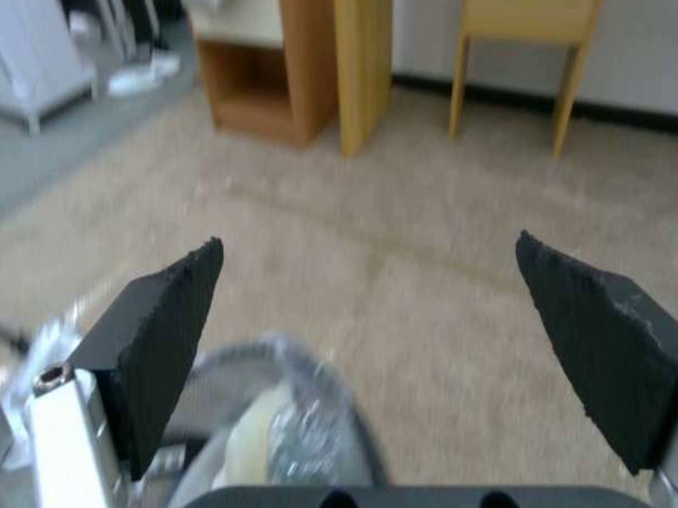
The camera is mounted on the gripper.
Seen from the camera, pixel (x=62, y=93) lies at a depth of 1.58 m.
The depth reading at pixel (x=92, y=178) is 1.27 m.
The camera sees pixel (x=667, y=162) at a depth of 1.08 m.
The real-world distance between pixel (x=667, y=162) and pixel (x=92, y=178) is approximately 1.87 m.
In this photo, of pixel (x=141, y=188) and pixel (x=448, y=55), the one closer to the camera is pixel (x=141, y=188).
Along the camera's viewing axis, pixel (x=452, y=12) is 1.33 m out.
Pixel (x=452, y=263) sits 0.90 m from the camera.
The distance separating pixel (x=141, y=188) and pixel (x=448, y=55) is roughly 1.18 m.
